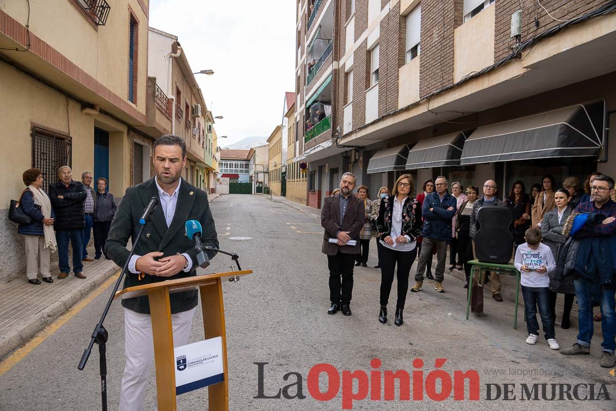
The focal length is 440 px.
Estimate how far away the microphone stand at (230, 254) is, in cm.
255.9
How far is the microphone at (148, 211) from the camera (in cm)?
242.9
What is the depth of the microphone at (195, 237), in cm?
244.1
